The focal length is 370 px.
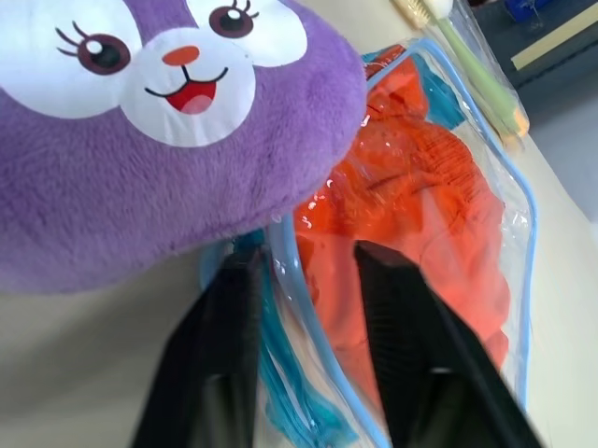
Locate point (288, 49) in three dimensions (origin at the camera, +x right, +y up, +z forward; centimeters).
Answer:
(-0.1, 4.6, 10.0)

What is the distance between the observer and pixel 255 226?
0.294 ft

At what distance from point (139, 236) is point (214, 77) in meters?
0.042

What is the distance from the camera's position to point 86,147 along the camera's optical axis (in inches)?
3.04

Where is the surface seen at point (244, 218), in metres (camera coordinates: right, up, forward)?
(-0.011, 0.000, 0.087)

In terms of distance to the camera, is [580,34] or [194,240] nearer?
[194,240]

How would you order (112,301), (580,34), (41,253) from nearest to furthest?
(41,253), (112,301), (580,34)

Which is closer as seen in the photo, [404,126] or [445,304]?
[445,304]

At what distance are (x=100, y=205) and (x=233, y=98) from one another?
3.9cm

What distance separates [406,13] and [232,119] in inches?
15.38

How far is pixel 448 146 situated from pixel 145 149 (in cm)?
16.0

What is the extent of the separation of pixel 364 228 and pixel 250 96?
69 mm

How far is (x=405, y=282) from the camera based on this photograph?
7.6cm

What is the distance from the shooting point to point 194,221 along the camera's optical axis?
0.270 feet

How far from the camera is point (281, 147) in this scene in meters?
0.090

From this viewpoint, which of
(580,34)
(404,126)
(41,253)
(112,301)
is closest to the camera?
(41,253)

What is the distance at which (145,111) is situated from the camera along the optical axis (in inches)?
3.26

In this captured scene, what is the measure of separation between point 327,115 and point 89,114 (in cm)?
5.6

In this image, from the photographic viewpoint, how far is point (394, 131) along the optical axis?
7.25 inches

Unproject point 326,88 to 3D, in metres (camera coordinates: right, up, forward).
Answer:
(0.009, 0.036, 0.100)

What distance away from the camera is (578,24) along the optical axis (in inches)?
29.62

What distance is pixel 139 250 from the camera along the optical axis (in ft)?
0.259

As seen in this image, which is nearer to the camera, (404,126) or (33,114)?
(33,114)
